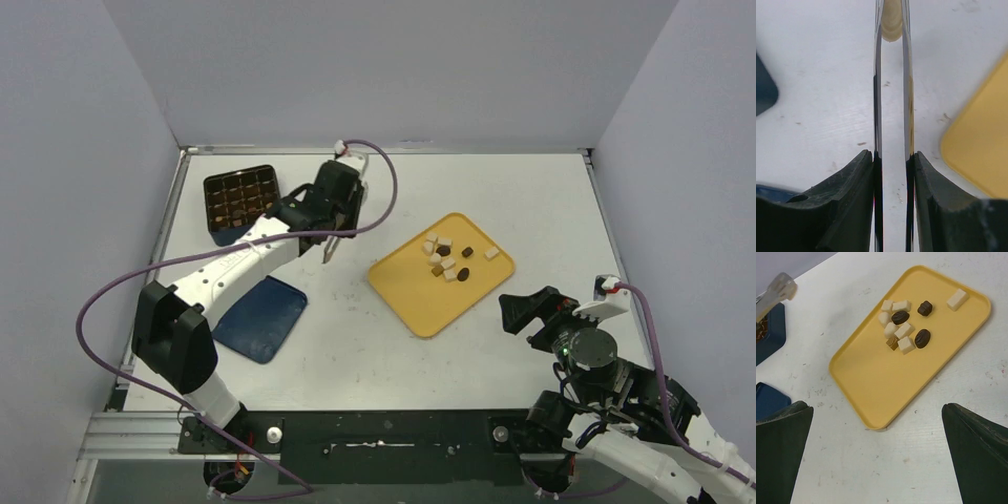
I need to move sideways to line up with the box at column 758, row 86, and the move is 17.5 cm left.
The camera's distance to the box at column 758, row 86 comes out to 28.2 cm.
